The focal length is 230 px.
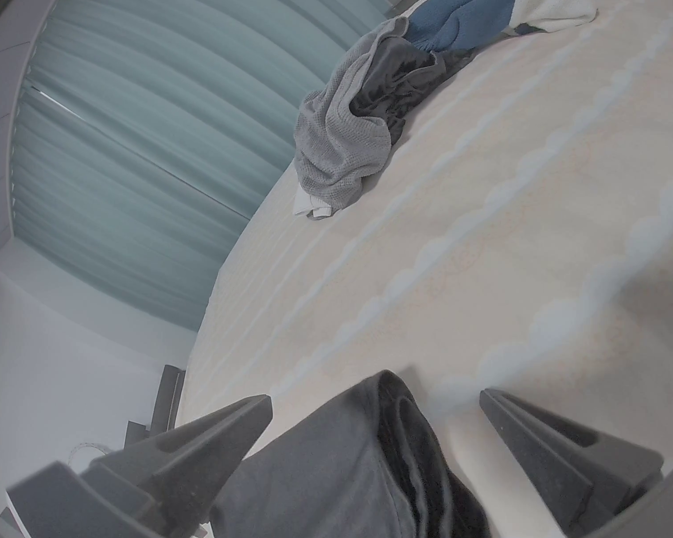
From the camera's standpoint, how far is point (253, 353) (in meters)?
0.311

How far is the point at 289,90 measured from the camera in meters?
1.108

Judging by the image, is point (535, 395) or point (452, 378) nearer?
point (535, 395)

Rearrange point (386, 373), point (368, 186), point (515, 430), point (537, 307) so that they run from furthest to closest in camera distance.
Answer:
point (368, 186), point (386, 373), point (537, 307), point (515, 430)

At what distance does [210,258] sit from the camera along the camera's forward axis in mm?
1775

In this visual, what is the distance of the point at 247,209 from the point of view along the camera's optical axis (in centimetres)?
155.5

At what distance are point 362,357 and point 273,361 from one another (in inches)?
5.63

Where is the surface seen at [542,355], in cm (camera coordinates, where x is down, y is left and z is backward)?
(3.3, -8.0, -6.4)

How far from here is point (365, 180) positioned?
0.265m

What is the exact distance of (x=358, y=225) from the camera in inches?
8.93

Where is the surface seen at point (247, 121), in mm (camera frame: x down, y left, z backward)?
(-856, 543, -1197)

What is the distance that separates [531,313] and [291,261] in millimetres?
303

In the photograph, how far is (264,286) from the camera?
0.404 metres

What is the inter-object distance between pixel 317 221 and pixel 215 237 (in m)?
1.607

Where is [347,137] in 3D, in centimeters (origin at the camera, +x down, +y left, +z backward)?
(-14.1, -0.9, -22.8)

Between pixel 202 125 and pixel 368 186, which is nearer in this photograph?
pixel 368 186

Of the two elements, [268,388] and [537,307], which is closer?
[537,307]

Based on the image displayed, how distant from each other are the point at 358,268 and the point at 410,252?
0.055 metres

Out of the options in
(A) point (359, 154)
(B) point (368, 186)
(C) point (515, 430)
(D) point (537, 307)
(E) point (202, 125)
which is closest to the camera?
(C) point (515, 430)

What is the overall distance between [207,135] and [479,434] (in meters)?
1.670

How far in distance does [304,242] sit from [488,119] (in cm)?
26.5

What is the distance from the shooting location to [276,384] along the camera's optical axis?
21.8 centimetres

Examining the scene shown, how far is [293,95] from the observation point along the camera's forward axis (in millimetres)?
1132
